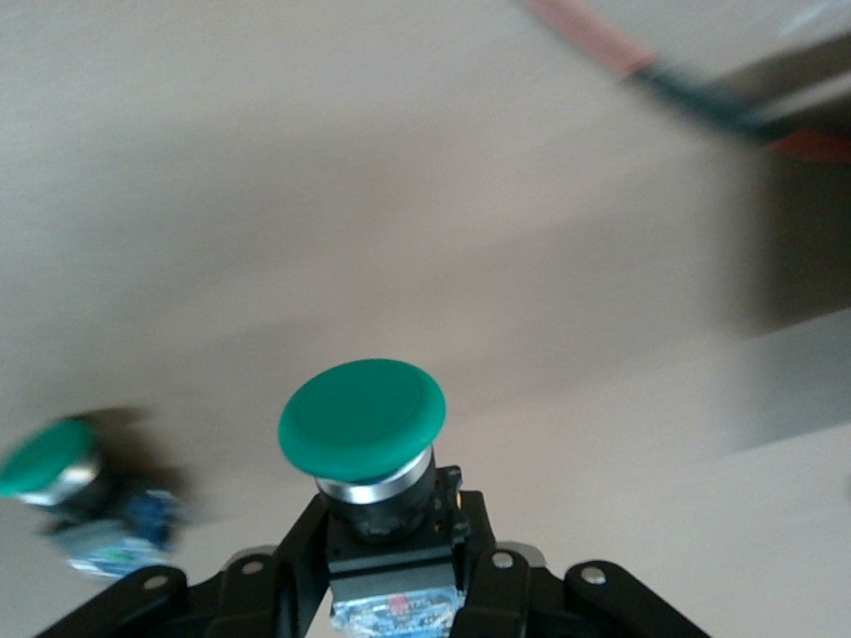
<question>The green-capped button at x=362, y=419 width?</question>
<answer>1.5 inches.</answer>
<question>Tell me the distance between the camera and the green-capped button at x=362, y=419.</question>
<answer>4.6 inches.</answer>
